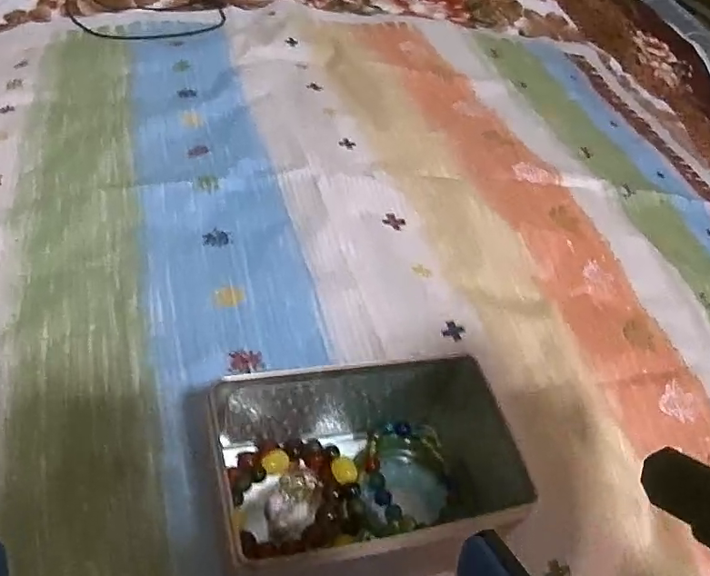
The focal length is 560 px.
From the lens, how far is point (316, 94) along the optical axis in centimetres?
58.1

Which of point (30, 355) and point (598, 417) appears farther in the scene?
point (598, 417)

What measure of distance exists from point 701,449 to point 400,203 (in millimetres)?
318

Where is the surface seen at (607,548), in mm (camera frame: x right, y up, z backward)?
(160, -144, -286)

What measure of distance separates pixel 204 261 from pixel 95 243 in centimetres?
8.3

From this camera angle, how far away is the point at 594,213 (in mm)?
546

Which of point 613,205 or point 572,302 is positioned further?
point 613,205

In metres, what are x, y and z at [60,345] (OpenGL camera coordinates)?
(-0.179, -0.032, -0.307)

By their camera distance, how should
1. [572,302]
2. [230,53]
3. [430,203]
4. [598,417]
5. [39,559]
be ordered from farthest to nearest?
[230,53], [430,203], [572,302], [598,417], [39,559]

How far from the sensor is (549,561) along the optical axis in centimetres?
27.3

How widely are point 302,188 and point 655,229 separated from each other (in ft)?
1.308

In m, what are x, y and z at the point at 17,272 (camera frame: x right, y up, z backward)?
(-0.232, 0.018, -0.340)

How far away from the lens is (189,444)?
0.283 meters

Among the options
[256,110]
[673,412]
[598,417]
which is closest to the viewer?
[598,417]

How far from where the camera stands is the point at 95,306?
33.6 centimetres

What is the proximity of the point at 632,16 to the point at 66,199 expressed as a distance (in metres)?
1.196

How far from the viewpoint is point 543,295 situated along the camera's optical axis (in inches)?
17.18

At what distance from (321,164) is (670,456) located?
400 mm

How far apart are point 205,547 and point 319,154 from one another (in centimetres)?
35.6

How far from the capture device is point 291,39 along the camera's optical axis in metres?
0.673

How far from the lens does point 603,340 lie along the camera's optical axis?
1.377 feet

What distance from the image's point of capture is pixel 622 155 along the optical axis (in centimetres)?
68.2

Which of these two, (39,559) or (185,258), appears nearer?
(39,559)
